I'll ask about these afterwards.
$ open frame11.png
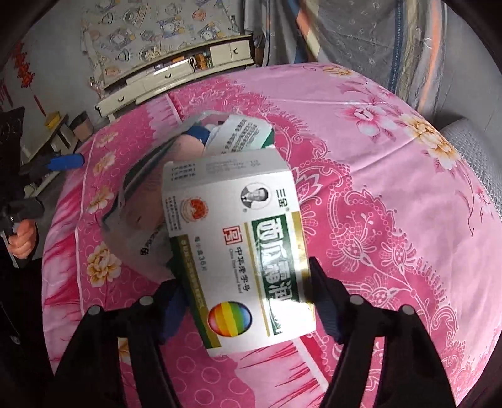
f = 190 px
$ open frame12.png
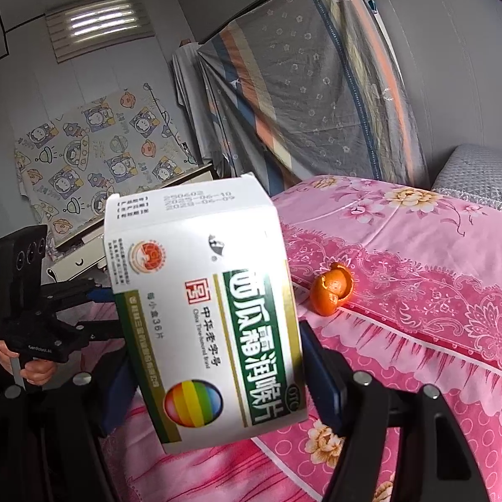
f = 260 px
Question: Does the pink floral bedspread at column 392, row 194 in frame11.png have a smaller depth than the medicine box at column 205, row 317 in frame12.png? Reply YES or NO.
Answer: NO

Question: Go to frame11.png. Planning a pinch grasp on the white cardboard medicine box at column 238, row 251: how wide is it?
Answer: 2.4 inches

